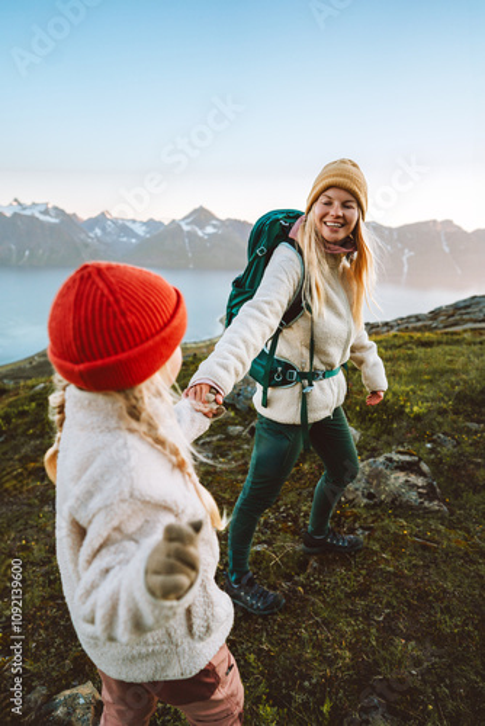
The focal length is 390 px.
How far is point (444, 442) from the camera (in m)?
5.668
